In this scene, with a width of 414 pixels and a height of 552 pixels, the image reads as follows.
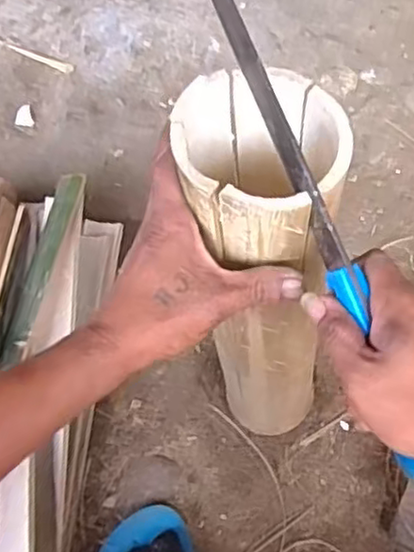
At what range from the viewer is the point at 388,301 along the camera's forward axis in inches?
13.56

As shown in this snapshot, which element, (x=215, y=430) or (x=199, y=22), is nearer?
(x=215, y=430)

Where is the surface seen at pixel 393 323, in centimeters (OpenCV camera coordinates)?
(9.7, 2.5, 33.6)

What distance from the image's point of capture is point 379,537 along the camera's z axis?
28.71 inches

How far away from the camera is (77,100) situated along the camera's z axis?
107.2 centimetres

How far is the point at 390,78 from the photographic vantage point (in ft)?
3.425

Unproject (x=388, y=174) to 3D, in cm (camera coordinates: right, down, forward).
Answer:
(27.4, -15.3, 97.7)

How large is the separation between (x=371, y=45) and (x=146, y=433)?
28.62 inches

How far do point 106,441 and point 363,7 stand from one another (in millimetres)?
832

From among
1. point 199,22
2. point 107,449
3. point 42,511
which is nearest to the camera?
point 42,511

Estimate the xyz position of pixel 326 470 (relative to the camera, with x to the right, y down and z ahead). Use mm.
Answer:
(140, 227, 765)

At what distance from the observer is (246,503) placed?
754 mm

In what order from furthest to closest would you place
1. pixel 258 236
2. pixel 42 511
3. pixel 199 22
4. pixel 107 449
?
pixel 199 22 > pixel 107 449 > pixel 42 511 > pixel 258 236

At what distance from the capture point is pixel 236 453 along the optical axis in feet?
2.578

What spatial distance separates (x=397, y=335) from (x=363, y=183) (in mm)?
676

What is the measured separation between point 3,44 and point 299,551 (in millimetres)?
888

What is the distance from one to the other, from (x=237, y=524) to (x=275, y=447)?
0.097 metres

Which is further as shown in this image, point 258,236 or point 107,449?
point 107,449

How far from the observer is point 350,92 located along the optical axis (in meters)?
1.041

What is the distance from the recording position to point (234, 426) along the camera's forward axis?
0.803 metres

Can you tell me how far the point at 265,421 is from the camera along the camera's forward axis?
2.341 feet

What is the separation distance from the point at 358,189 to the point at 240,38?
618mm
